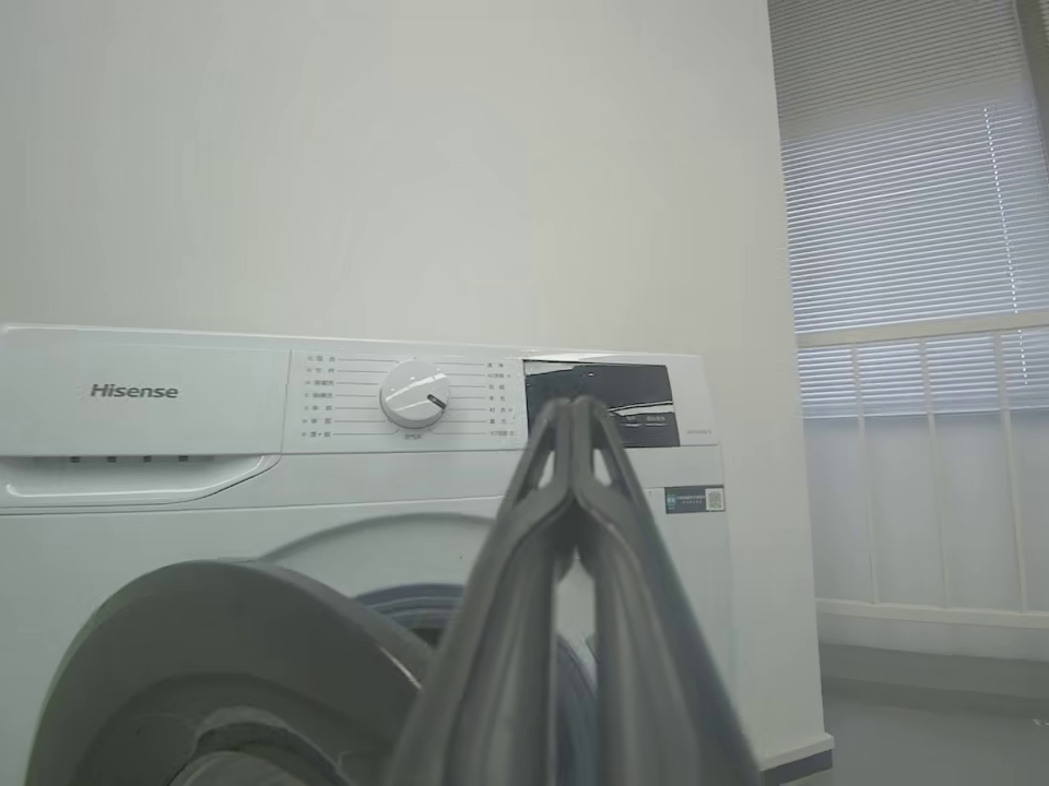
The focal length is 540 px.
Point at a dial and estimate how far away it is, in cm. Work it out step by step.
Position in the image: (413, 394)
Opposite edges: (379, 394), (449, 394)
Span in pixels = 449 - 379 = 70 px
Actual span: about 5.6 cm
Depth = focal length * actual span / span in pixels = 540 * 5.6 / 70 = 43.2 cm
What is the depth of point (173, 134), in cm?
86.8
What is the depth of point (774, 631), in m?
1.234
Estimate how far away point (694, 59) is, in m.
1.335
